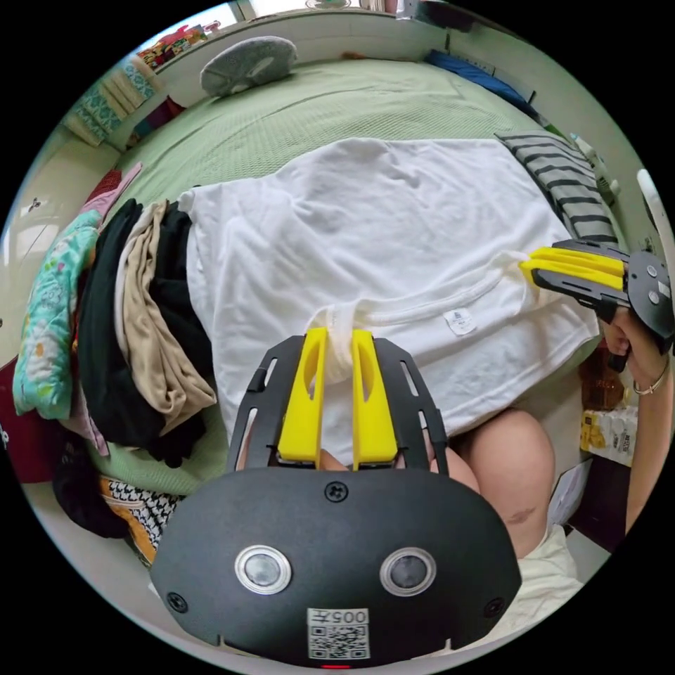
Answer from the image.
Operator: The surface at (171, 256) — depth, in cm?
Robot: Its depth is about 19 cm.
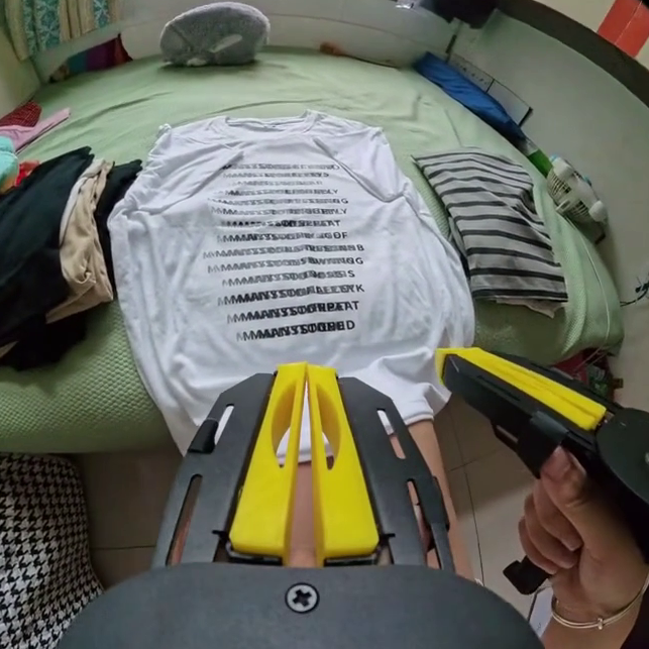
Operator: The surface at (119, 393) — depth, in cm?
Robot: Its depth is about 33 cm.
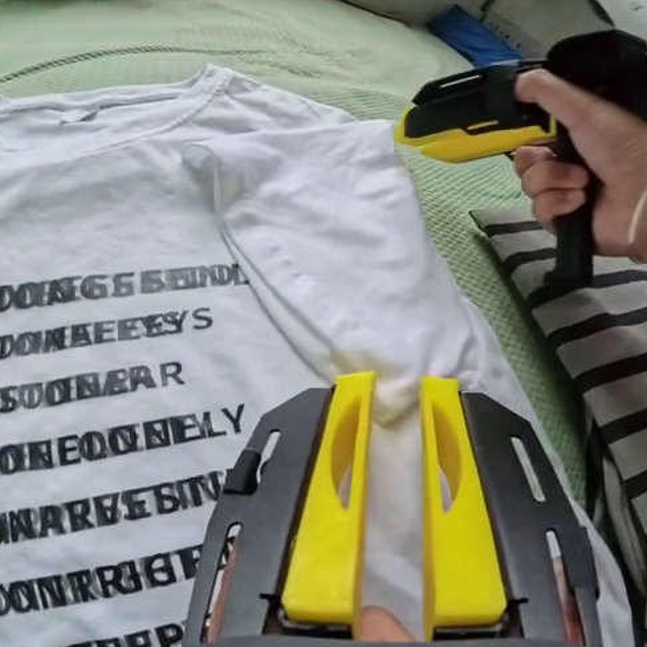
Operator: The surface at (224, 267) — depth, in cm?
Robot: Its depth is about 22 cm.
